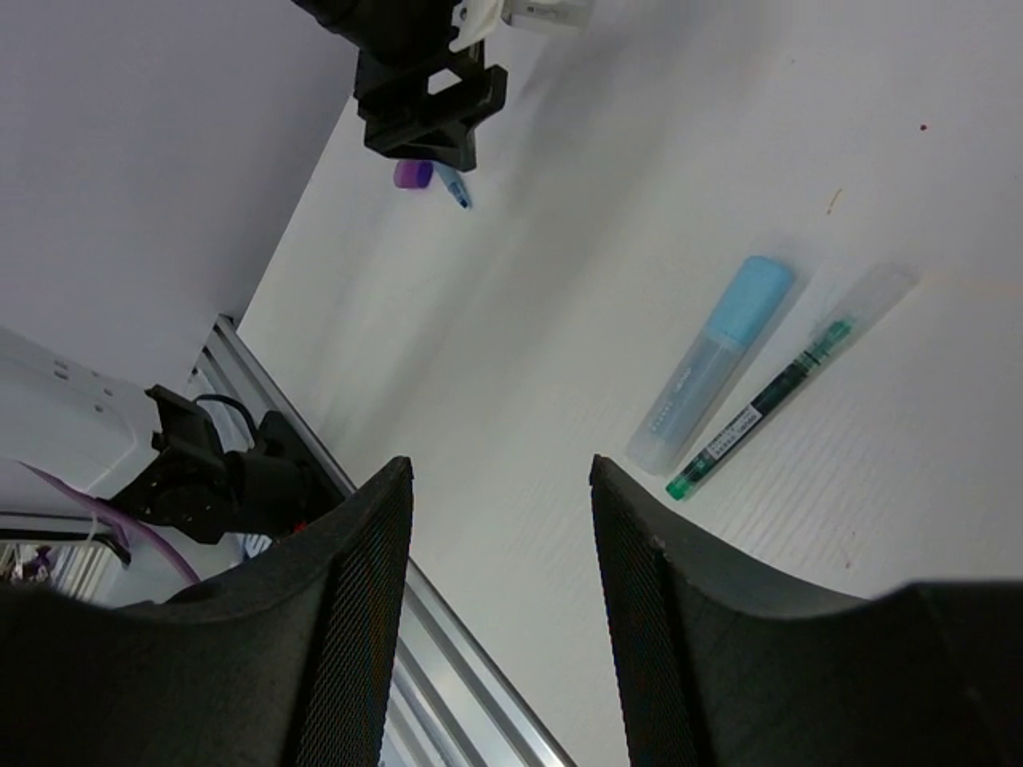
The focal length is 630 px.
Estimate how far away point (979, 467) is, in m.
0.233
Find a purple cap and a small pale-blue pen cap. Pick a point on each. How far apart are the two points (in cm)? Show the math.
Purple cap: at (413, 174), depth: about 50.5 cm
Small pale-blue pen cap: at (758, 288), depth: about 29.0 cm
Offset across the image: about 23.1 cm
Depth offset = 50.5 - 29.0 = 21.5 cm
Total distance = sqrt(offset across the image^2 + depth offset^2) = sqrt(23.1^2 + 21.5^2) = 31.6 cm
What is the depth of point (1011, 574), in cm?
22.0
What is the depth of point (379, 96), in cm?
35.0
